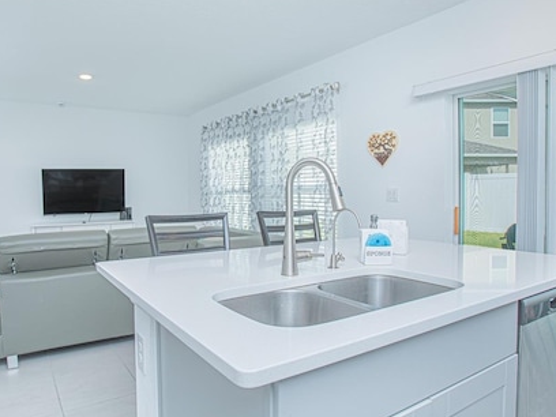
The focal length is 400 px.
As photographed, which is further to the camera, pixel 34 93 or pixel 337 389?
pixel 34 93

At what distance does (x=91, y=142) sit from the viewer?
6.10 metres

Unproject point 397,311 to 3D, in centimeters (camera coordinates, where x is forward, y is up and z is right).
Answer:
(104, -26, 30)

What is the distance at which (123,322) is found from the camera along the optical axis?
2.98 m

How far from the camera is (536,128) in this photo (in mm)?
2614

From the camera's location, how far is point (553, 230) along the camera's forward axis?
257cm

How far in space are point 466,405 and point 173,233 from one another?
1.47 metres

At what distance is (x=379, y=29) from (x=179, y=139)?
441cm

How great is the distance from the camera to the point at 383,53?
350 centimetres

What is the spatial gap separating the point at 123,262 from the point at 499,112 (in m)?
2.75

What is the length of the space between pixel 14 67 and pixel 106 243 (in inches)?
101

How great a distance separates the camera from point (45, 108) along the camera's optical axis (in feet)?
18.7

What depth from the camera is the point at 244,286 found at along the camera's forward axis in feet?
4.14

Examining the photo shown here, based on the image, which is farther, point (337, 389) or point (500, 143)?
point (500, 143)

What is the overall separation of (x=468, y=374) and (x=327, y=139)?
3030 mm

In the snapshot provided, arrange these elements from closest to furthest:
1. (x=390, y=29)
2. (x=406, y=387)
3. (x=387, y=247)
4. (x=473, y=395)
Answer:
(x=406, y=387) → (x=473, y=395) → (x=387, y=247) → (x=390, y=29)

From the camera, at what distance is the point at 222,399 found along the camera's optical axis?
89 centimetres

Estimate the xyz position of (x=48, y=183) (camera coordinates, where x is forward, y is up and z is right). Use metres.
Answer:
(5.65, 0.37, -3.39)

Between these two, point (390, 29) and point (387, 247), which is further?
point (390, 29)

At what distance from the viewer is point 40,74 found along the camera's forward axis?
4262 mm

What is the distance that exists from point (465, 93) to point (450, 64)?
0.24 m

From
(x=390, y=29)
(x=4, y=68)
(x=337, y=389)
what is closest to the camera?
(x=337, y=389)

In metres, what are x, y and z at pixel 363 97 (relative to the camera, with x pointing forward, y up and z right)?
(3.68, 1.00, 0.75)
